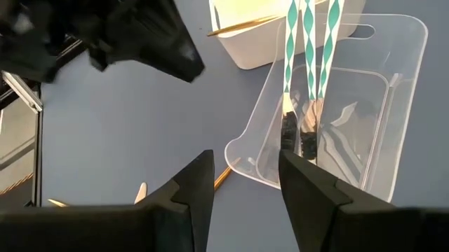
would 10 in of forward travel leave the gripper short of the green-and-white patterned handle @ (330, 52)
no
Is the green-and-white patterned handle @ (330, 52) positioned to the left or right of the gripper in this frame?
right
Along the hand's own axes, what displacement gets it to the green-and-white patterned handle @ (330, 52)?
4.0 in to the right / 1.8 in up / 6.1 in forward
